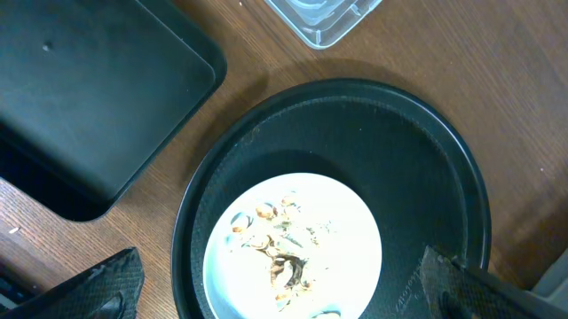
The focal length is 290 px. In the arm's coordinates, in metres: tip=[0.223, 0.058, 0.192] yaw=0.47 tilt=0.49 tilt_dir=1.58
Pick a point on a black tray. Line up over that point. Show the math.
Black tray: pixel (113, 67)
Going straight down, the gripper lands at: (237, 187)
Error right in the image ≈ -0.114 m
Error up in the image ≈ 0.112 m
Image right, in the arm's axes = (cos(yaw), sin(yaw)) = (cos(0.47), sin(0.47)) = (0.892, 0.453)
Image up, in the arm's axes = (-sin(yaw), cos(yaw)) = (-0.453, 0.892)
Move = error right × image right + error up × image up = -0.114 × (0.892, 0.453) + 0.112 × (-0.453, 0.892) = (-0.152, 0.048) m
Target = tip + move = (0.223, 0.058) + (-0.152, 0.048) = (0.071, 0.106) m
Length of the move = √((-0.152)² + 0.048²) = 0.159 m
Lined up before moving (within 0.02 m)? 0.159 ≥ 0.02, so no
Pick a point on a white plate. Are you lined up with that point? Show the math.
White plate: pixel (240, 295)
Going straight down, the gripper lands at: (237, 187)
Error right in the image ≈ 0.003 m
Error up in the image ≈ -0.113 m
Image right, in the arm's axes = (cos(yaw), sin(yaw)) = (cos(0.47), sin(0.47)) = (0.892, 0.453)
Image up, in the arm's axes = (-sin(yaw), cos(yaw)) = (-0.453, 0.892)
Move = error right × image right + error up × image up = 0.003 × (0.892, 0.453) + (-0.113) × (-0.453, 0.892) = (0.054, -0.099) m
Target = tip + move = (0.223, 0.058) + (0.054, -0.099) = (0.277, -0.041) m
Length of the move = √(0.054² + (-0.099)²) = 0.113 m
Lined up (within 0.02 m)? 0.113 ≥ 0.02, so no
